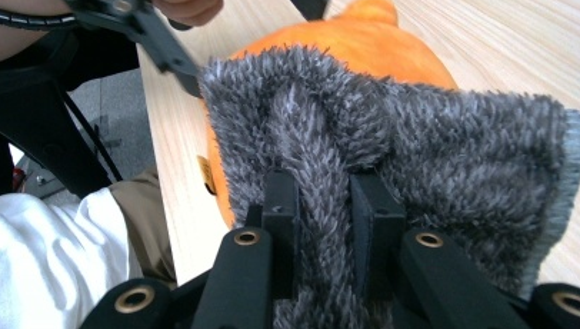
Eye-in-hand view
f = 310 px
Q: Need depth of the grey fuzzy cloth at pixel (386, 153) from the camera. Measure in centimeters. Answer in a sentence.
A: The camera is separated from the grey fuzzy cloth at pixel (386, 153) by 8cm.
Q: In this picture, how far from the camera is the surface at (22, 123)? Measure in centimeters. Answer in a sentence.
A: The depth of the surface at (22, 123) is 38cm.
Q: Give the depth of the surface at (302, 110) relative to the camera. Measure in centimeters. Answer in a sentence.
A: The estimated depth of the surface at (302, 110) from the camera is 8cm.
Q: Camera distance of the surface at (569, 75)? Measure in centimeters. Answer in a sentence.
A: Measured from the camera, the surface at (569, 75) is 22cm away.
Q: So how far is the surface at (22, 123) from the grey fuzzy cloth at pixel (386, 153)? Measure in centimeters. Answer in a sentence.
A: As the crow flies, the surface at (22, 123) to the grey fuzzy cloth at pixel (386, 153) is 47cm.
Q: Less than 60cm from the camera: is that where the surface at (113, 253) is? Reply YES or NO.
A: YES
